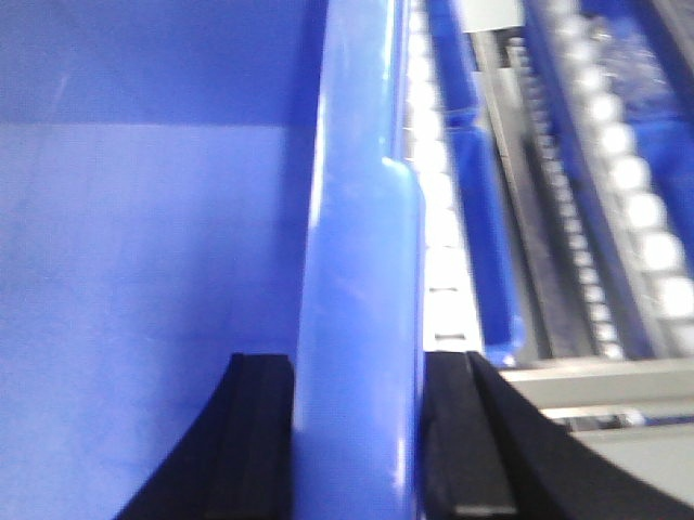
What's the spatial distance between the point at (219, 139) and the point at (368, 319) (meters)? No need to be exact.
Around 0.23 m.
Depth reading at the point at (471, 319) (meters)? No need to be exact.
Roughly 0.36 m from the viewpoint.
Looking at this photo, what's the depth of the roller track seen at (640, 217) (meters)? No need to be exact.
Roughly 0.39 m.
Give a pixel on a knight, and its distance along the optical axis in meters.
I don't see a knight.
